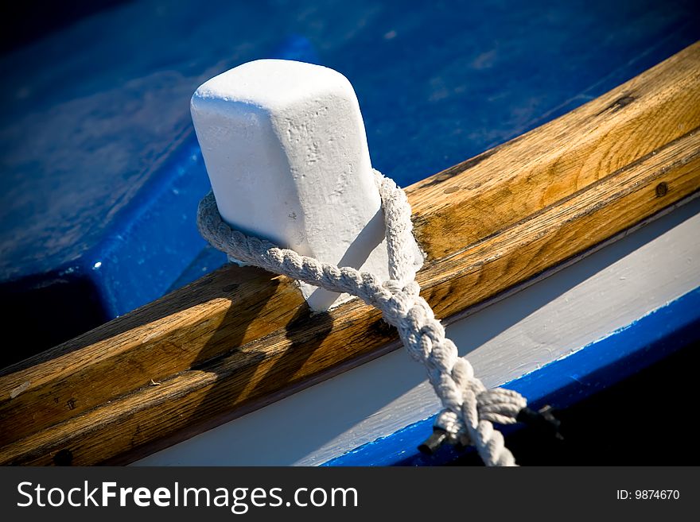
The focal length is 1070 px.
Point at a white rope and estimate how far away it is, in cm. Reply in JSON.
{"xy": [400, 314], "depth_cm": 72.6}
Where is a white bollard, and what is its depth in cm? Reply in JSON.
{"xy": [293, 164], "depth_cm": 73.6}
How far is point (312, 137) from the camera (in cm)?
73.4
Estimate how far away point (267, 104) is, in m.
0.715
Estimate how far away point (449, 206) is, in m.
0.816
